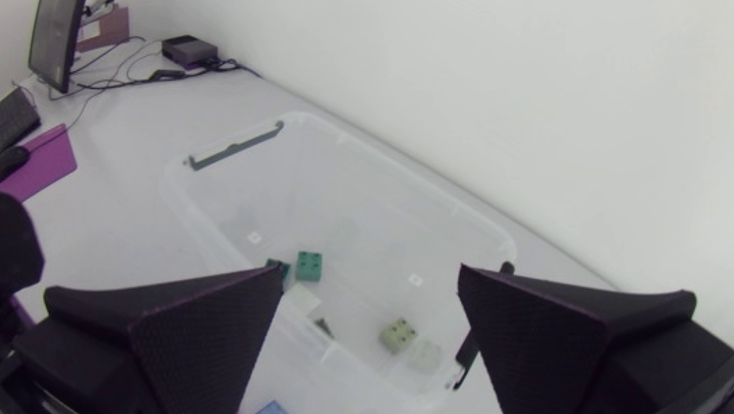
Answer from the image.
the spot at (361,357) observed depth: 33 centimetres.
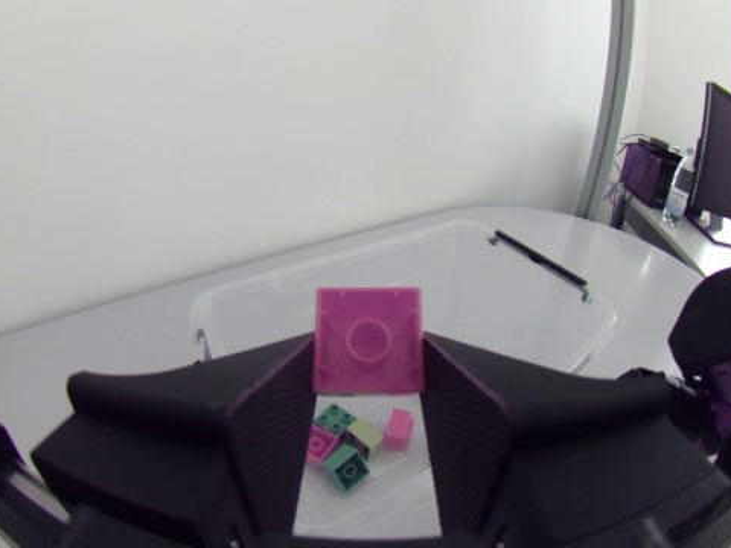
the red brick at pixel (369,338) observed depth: 10 centimetres.
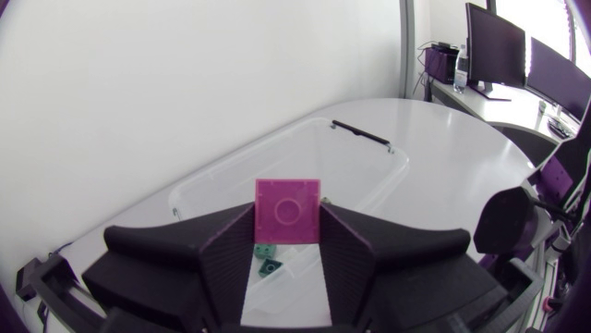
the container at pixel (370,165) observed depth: 31 centimetres.
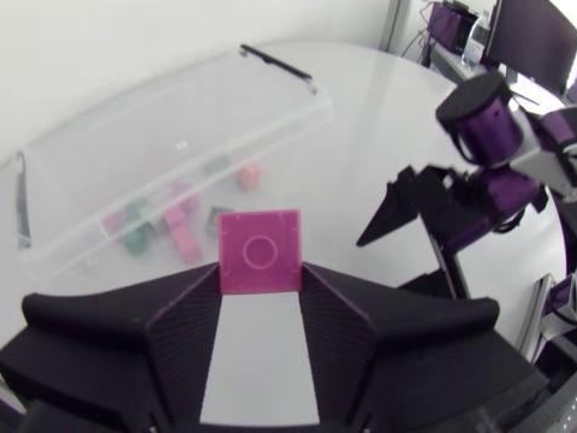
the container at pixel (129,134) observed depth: 27 centimetres.
